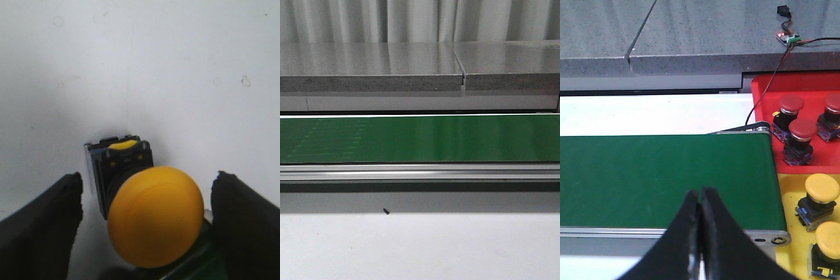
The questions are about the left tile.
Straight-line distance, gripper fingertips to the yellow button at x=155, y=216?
Something like 11 millimeters.
